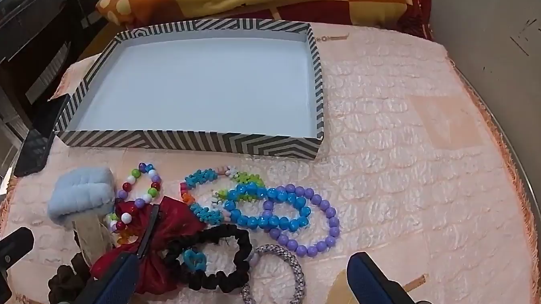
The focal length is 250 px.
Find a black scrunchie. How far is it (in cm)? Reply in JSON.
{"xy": [198, 280], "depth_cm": 17.4}
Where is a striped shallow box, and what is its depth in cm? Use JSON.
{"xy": [192, 141], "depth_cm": 23.8}
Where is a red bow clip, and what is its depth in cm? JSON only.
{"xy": [176, 222], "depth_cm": 20.3}
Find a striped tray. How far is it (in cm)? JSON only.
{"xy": [78, 124], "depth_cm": 29.3}
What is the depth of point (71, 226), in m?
0.222
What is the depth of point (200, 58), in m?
0.335
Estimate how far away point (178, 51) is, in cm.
34.9
